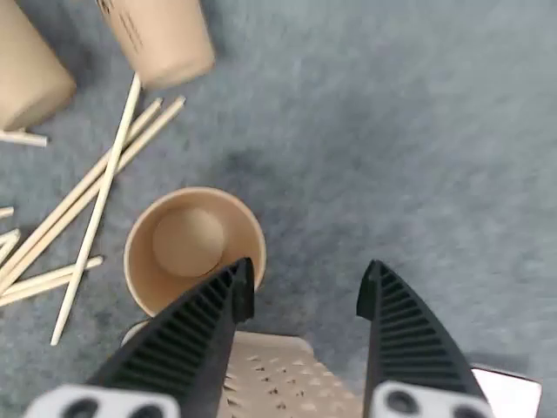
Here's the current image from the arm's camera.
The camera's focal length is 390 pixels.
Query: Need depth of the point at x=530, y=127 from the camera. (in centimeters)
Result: 38.6 centimeters
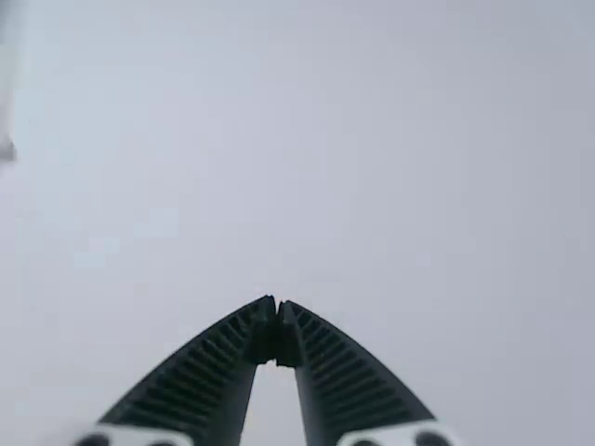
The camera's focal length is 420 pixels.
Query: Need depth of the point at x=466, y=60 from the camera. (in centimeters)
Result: 50.7 centimeters
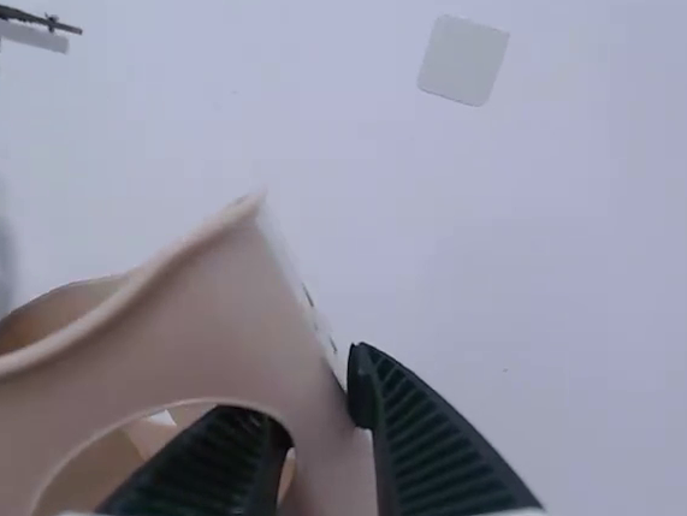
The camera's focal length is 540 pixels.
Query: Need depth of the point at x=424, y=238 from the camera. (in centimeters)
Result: 42.1 centimeters
